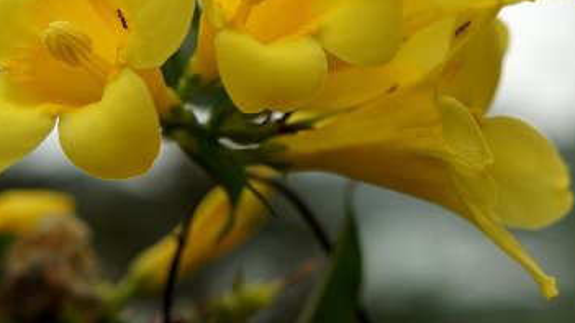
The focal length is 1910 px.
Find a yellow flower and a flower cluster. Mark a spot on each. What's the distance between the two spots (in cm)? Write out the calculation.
Yellow flower: pixel (444, 163), depth ≈ 20.0 cm
Flower cluster: pixel (266, 40), depth ≈ 19.5 cm
Difference in the image plane ≈ 2.3 cm
Depth difference = 20.0 - 19.5 = 0.5 cm
Distance = √(difference in the image plane² + depth difference²) = √(2.3² + 0.5²) = 2.4 cm
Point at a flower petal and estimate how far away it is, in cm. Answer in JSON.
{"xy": [156, 5], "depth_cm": 18.2}
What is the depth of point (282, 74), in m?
0.182
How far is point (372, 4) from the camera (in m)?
0.188
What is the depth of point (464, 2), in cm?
19.6
